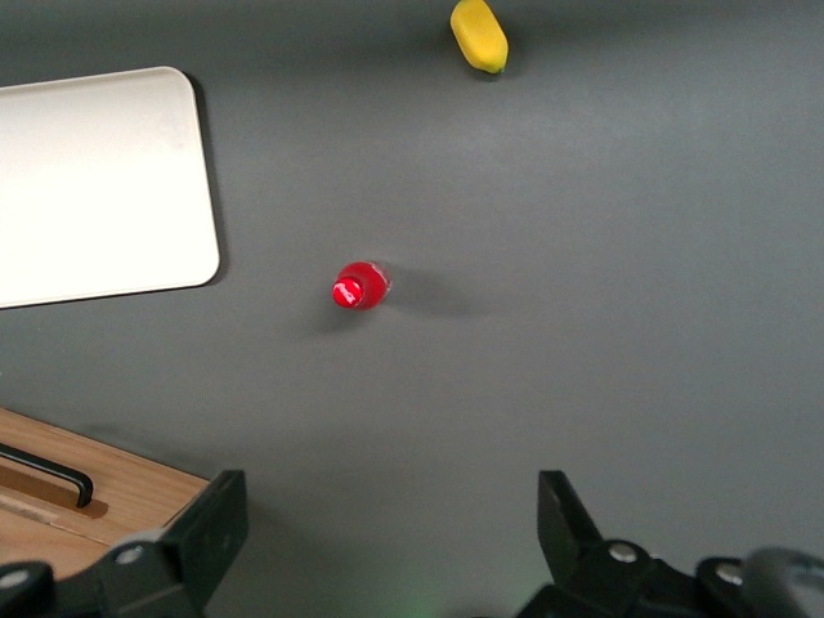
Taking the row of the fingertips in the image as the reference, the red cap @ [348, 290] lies above it.
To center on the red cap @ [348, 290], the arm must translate left.
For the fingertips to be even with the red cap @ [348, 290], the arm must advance 31.1 cm.
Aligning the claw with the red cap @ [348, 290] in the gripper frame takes 5.6 cm left and 3.2 cm up.
